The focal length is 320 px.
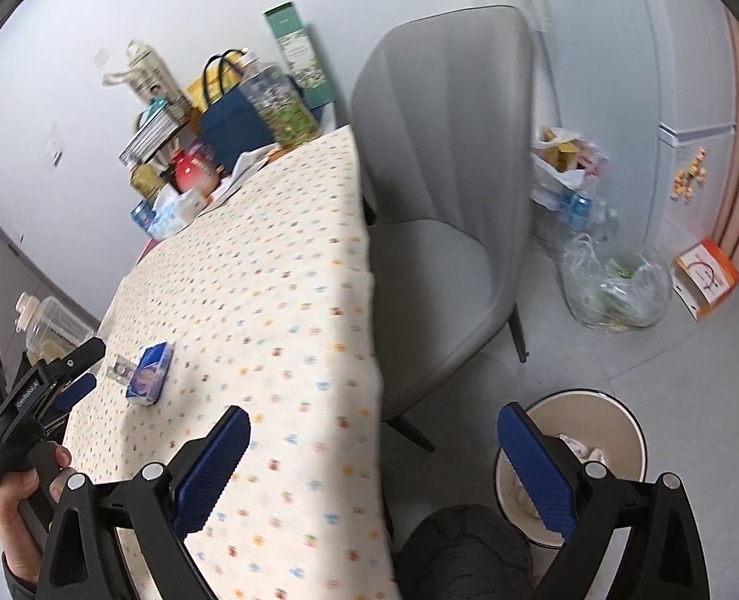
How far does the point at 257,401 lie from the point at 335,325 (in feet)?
0.270

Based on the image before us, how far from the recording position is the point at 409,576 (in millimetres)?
239

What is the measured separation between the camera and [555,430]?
0.505 m

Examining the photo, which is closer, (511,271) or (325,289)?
(325,289)

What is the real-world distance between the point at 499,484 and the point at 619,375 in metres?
0.626

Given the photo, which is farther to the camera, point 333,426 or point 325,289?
point 325,289

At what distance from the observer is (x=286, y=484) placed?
162mm

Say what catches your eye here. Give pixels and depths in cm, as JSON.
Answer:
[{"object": "round beige waste bin", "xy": [622, 420], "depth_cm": 33.3}]

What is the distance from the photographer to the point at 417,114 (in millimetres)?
547

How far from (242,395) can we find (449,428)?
2.469ft

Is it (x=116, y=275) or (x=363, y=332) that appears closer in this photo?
(x=363, y=332)

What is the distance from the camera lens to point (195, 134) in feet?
2.543

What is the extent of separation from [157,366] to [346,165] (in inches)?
13.93

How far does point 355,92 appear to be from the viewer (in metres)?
0.595

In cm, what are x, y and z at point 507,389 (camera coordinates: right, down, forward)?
(40.0, 25.5, 82.3)

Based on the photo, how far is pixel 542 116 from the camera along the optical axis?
33.47 inches

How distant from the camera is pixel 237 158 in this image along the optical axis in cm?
61.7

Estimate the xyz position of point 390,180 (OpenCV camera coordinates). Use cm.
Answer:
(4.8, -28.0, 69.9)
